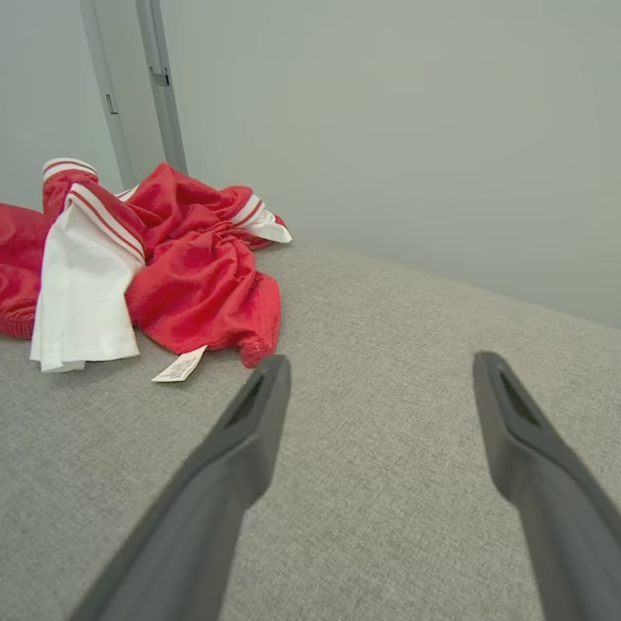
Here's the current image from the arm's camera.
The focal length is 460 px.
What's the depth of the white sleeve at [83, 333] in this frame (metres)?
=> 0.289 m
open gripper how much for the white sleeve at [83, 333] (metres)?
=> 0.055 m
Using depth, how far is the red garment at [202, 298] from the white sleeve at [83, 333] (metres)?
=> 0.080 m
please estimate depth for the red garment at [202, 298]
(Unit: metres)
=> 0.333 m
